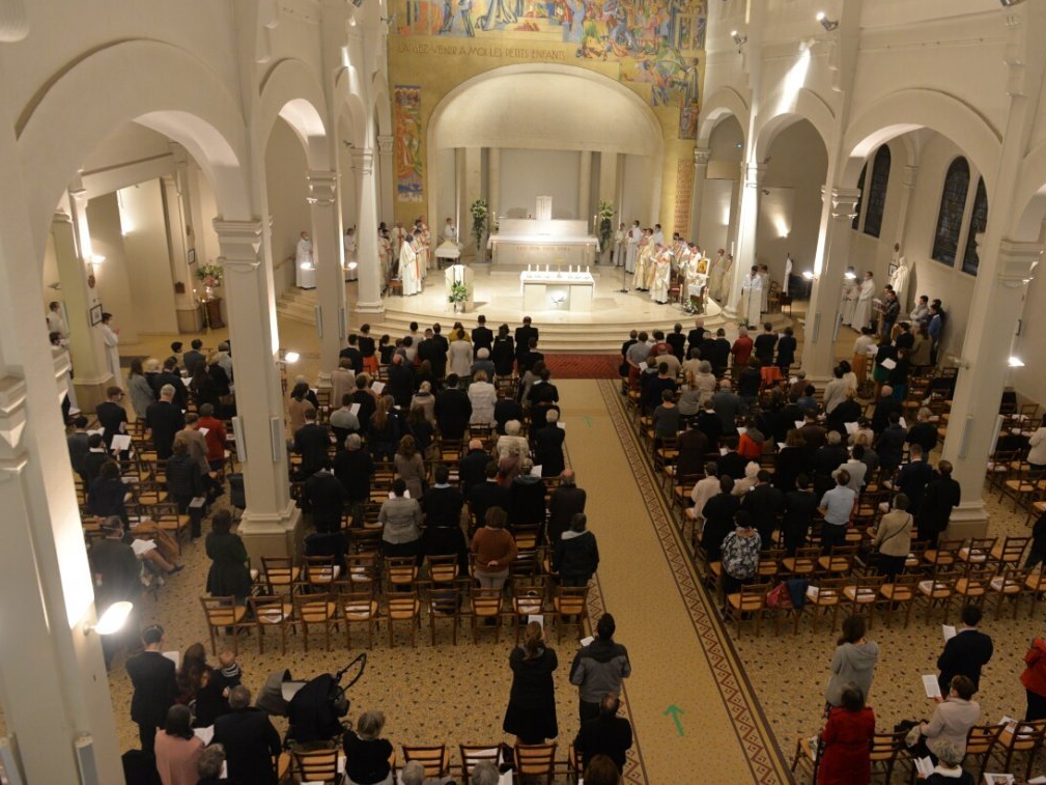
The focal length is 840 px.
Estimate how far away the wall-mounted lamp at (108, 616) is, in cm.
598.8
